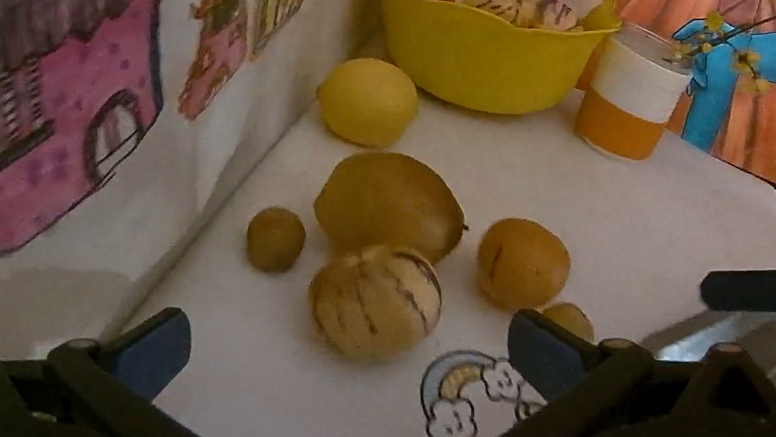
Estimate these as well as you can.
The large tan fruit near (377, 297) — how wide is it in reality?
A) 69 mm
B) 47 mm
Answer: B
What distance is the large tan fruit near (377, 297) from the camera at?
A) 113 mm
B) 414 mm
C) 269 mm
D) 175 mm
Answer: D
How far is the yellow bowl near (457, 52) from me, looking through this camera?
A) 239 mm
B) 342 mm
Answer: B
